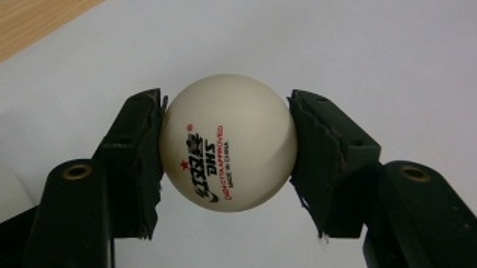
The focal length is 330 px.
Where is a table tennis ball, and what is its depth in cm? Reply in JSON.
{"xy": [227, 132], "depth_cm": 8.2}
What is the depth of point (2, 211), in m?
0.188
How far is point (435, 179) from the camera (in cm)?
6.6
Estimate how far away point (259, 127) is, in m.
0.084
